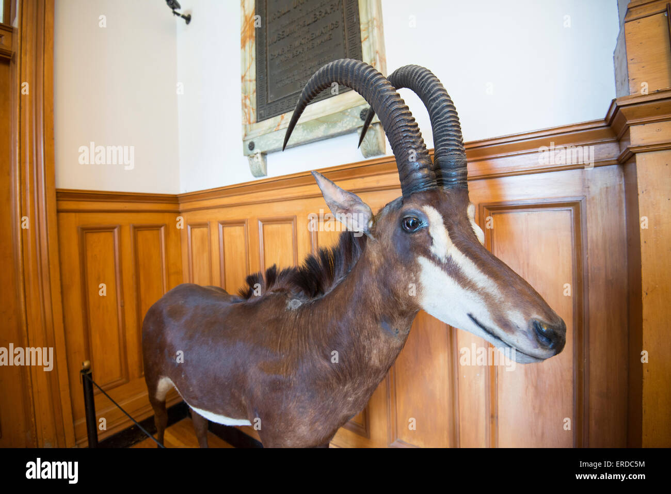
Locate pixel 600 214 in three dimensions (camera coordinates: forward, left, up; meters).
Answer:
(1.16, -1.11, 0.14)

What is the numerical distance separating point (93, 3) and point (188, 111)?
0.97 m

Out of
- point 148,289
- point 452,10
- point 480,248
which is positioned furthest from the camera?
point 148,289

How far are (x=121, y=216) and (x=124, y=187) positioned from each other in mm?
269

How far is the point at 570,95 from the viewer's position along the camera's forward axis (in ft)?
3.94

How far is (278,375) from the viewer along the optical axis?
1038 mm

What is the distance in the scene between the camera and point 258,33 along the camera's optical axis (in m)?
2.23

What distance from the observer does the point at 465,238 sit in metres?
0.83

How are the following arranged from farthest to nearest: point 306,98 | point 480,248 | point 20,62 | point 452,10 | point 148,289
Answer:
point 148,289
point 20,62
point 452,10
point 306,98
point 480,248

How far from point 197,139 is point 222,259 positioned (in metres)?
1.25

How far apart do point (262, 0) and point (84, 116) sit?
1707mm

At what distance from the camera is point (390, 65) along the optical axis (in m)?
1.64

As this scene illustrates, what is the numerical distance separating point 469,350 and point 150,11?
392 cm

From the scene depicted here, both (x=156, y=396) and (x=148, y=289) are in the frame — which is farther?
(x=148, y=289)

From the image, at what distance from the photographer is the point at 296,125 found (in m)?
2.03

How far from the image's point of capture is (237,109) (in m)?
2.44

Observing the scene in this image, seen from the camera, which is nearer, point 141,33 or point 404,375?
point 404,375

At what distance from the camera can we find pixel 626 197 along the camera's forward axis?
1.10 m

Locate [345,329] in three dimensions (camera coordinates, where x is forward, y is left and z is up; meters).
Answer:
(1.00, -0.03, -0.30)

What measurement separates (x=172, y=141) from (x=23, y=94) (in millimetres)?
1052

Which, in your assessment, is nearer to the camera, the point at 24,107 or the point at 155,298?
the point at 24,107

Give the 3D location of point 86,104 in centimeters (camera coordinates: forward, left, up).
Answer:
(223, 202, 116)

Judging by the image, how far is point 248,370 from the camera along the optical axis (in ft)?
3.63
